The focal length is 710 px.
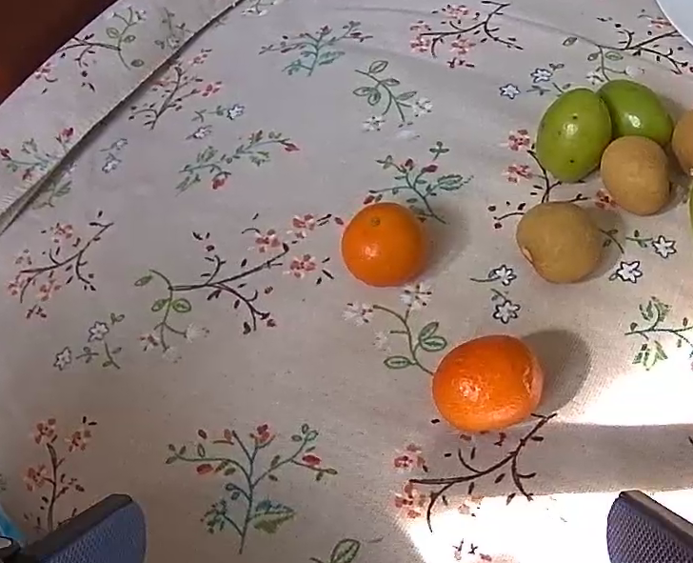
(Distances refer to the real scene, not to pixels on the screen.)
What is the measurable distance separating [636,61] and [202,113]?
0.685 ft

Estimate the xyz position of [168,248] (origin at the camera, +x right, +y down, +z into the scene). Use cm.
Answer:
(-7.3, -1.4, 28.7)

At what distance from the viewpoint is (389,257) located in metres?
0.243

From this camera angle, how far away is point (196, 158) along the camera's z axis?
1.045 feet

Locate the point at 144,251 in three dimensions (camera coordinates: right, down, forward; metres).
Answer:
(-0.085, -0.013, 0.290)

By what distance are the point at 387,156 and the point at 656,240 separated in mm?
115

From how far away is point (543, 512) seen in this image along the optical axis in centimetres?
19.9

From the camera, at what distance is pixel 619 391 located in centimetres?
21.5

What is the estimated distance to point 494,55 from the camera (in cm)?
32.0

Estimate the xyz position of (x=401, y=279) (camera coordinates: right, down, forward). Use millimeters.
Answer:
(19, -1, 249)

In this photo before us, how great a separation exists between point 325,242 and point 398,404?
7.6 centimetres

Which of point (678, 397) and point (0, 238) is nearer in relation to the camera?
point (678, 397)

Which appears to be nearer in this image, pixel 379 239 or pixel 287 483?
pixel 287 483

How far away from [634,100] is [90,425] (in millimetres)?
240

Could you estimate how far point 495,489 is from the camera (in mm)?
207

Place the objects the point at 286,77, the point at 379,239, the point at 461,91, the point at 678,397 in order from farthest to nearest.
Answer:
the point at 286,77 > the point at 461,91 > the point at 379,239 > the point at 678,397

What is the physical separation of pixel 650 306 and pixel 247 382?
143 millimetres

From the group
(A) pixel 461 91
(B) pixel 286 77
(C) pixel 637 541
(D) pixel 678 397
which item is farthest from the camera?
(B) pixel 286 77

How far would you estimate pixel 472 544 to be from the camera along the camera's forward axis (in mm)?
199

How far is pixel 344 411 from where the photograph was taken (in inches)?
9.17

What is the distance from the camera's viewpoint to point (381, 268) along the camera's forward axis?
245 mm

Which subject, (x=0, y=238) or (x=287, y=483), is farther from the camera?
(x=0, y=238)

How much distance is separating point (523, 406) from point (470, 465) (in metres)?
0.026
